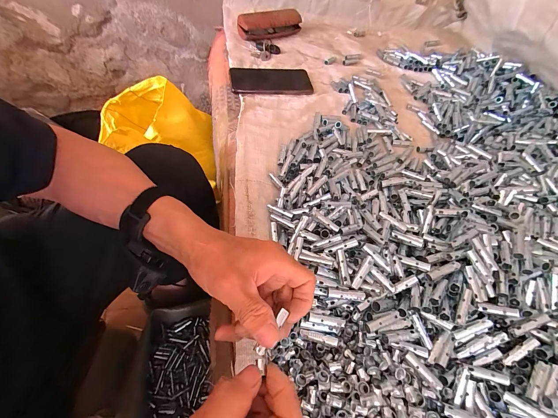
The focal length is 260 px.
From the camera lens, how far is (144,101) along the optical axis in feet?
2.050

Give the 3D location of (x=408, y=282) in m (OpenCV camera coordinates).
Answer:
(0.151, 0.086, 0.304)

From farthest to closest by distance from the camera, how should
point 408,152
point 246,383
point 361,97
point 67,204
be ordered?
1. point 361,97
2. point 408,152
3. point 67,204
4. point 246,383

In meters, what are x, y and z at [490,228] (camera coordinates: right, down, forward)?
(0.273, 0.025, 0.335)

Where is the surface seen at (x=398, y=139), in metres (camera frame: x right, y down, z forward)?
(0.225, -0.129, 0.487)

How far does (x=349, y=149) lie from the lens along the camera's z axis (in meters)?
0.461

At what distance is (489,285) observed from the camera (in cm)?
30.8

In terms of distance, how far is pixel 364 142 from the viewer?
47.0cm

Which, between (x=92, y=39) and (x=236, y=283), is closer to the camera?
(x=236, y=283)

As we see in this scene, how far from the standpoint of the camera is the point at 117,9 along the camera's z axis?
62.5 cm

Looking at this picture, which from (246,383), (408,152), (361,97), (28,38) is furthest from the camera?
(28,38)

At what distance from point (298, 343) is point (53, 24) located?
2.941ft

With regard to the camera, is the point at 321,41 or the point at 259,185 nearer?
the point at 259,185

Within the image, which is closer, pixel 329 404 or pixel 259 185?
pixel 329 404

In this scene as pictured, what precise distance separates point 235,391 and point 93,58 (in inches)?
35.11

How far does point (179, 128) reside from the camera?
0.562 meters

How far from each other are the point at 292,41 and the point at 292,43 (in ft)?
0.034

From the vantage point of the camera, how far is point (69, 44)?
67.6cm

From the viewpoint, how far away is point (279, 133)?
44.1cm

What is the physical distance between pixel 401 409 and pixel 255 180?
1.006ft

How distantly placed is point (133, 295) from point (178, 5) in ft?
2.583

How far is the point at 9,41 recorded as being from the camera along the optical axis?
651 mm

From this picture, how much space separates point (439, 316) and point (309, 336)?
142 mm
